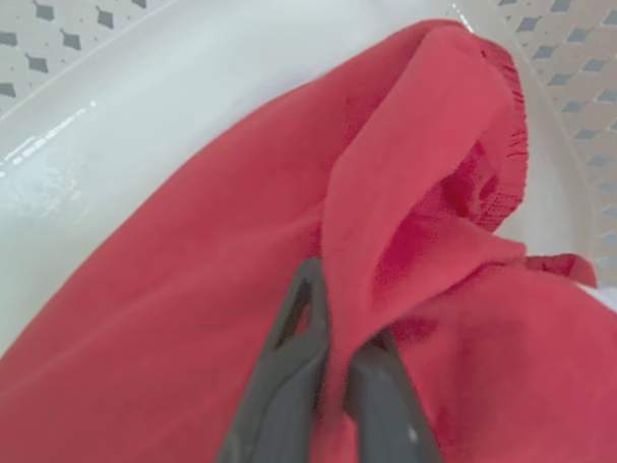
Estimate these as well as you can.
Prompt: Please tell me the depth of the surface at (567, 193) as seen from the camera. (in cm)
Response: 19.7

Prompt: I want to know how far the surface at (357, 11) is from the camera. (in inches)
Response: 7.8

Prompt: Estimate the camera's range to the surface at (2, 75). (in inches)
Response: 6.8

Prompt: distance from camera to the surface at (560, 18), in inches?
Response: 6.6

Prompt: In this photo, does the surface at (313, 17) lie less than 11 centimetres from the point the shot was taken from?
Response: no

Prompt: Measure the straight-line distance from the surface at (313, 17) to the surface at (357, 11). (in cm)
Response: 1.8

